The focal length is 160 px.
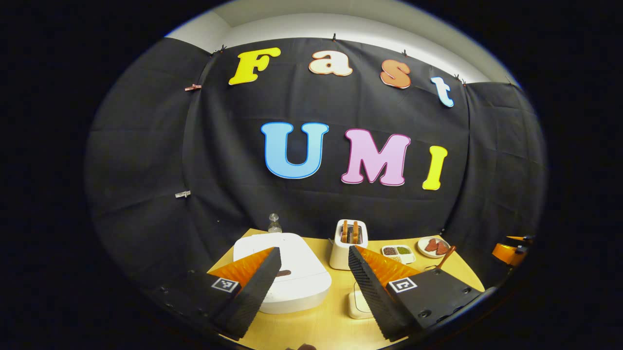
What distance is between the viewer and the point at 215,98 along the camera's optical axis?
0.645 m

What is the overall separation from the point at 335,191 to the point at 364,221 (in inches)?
9.64

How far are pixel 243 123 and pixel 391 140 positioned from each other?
76.7 centimetres

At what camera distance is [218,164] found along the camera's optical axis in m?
0.725

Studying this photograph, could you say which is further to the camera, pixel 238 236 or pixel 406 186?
pixel 238 236

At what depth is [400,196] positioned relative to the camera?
2.416 feet

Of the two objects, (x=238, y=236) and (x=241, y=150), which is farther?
(x=238, y=236)

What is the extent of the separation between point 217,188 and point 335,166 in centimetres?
66.1

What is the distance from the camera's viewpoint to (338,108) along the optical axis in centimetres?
68.5

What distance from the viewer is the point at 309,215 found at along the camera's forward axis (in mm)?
776

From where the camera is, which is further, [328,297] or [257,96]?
[257,96]

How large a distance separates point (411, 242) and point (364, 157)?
0.594 metres

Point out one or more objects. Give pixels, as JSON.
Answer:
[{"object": "cooker", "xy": [292, 274]}, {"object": "toaster", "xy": [348, 245]}, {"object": "table", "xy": [336, 323]}]

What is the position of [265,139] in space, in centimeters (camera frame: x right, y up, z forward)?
(-23.2, 22.7, 72.5)

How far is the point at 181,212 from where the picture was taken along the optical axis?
2.118ft

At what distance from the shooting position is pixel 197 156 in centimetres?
70.4

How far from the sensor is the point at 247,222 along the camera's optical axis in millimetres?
804

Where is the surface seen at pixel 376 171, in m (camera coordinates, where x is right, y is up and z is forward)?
(0.311, 0.045, 0.718)
